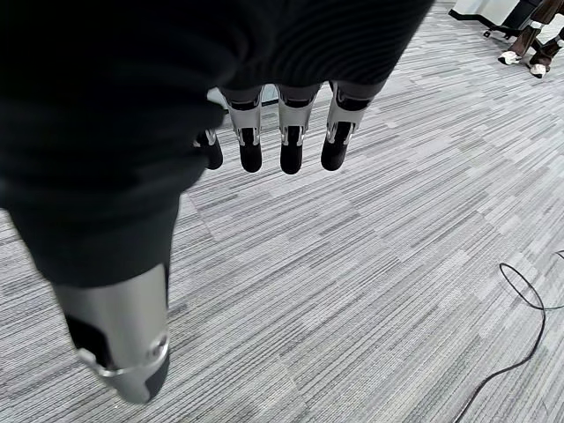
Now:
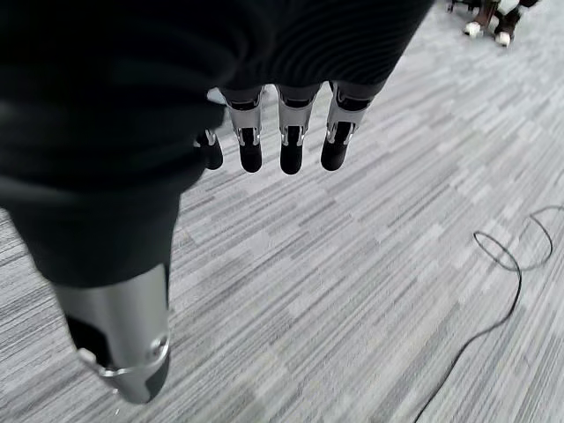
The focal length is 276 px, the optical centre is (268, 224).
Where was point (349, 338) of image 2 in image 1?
[363, 360]
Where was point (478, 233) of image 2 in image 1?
[503, 265]
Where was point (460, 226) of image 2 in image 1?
[486, 256]
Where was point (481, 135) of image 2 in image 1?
[512, 164]
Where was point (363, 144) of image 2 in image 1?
[391, 159]
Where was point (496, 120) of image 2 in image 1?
[528, 151]
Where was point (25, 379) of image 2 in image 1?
[26, 360]
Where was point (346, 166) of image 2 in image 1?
[372, 179]
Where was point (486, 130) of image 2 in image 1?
[517, 160]
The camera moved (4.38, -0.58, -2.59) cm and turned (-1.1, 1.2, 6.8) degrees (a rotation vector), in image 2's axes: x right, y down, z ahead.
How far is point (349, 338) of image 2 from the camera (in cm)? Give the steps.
Match in image 1: (363, 360)
Lens distortion: small
Corrected for the turn = (363, 360) rotated by (1.1, -1.2, -6.8) degrees = (371, 341)
Disparity in x = 371 − 349 = 22 px
Pixels from centre = 371 − 268 = 103 px
Depth = (focal length × move right − pixels from centre × move ahead) ÷ disparity = (276 × 4.38 − 103 × (-2.59)) ÷ 22 = (1208.88 − (-266.77)) ÷ 22 = 1475.65 ÷ 22 = 67.1 cm
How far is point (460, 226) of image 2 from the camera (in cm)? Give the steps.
Match in image 1: (486, 256)
Lens distortion: small
Corrected for the turn = (486, 256) rotated by (1.1, -1.2, -6.8) degrees = (478, 225)
Disparity in x = 478 − 460 = 18 px
Pixels from centre = 478 − 268 = 210 px
Depth = (focal length × move right − pixels from centre × move ahead) ÷ disparity = (276 × 4.38 − 210 × (-2.59)) ÷ 18 = (1208.88 − (-543.9)) ÷ 18 = 1752.78 ÷ 18 = 97.4 cm
